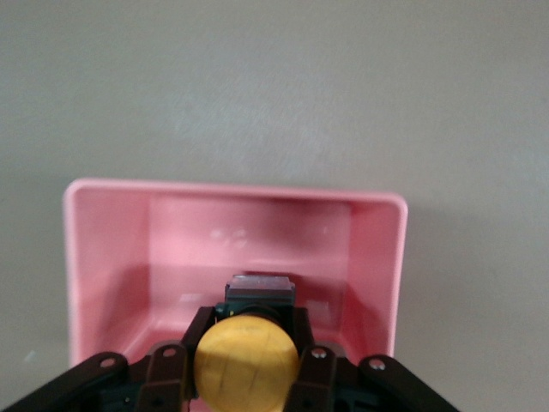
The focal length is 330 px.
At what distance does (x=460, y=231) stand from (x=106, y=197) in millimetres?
206

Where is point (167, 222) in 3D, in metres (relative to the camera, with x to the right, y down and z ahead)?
(-0.069, 0.010, 0.209)

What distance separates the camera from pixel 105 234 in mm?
161

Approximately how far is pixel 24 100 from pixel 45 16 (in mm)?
52

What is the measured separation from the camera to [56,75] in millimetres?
201

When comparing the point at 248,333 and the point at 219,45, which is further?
the point at 219,45

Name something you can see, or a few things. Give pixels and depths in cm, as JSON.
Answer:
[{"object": "yellow cap", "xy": [246, 365], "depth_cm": 11.4}]

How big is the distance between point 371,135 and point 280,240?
0.09 meters

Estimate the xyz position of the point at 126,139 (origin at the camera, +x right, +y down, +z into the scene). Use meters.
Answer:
(-0.093, -0.042, 0.205)

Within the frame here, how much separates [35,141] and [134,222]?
8.8cm

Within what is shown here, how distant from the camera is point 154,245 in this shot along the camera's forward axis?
0.21 metres

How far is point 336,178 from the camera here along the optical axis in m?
0.21

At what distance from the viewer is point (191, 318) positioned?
0.714ft

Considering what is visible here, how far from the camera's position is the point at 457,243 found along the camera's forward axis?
0.21 meters

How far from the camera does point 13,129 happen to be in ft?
0.67

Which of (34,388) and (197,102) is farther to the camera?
(34,388)

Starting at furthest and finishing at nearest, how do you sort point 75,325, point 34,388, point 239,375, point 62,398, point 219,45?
1. point 34,388
2. point 219,45
3. point 75,325
4. point 239,375
5. point 62,398

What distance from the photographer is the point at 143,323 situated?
0.675ft
